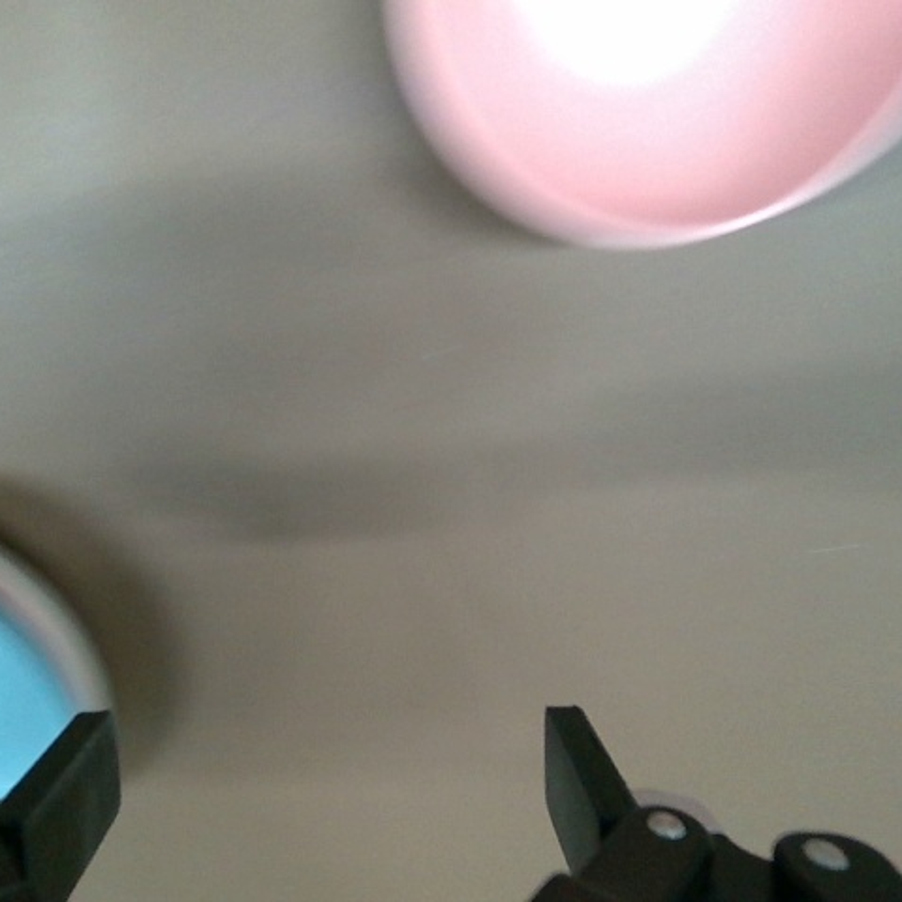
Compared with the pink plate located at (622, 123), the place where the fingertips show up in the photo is lower.
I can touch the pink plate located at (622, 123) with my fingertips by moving 9 cm to the right, 15 cm up and 8 cm forward.
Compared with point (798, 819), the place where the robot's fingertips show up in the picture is higher.
